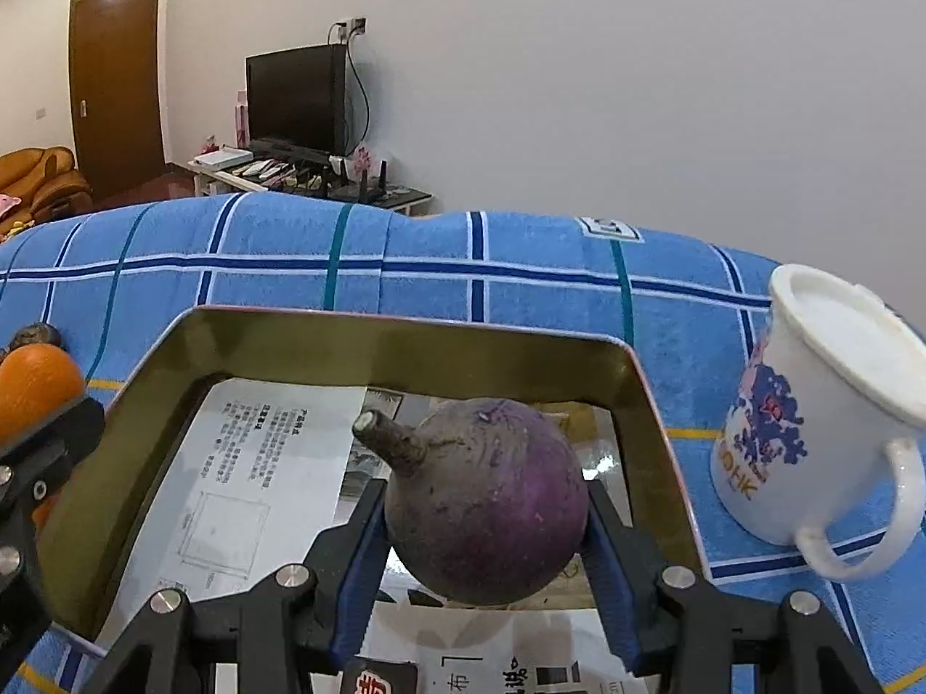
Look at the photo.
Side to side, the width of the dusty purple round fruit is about 0.045 m.
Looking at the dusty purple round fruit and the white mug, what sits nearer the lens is the dusty purple round fruit.
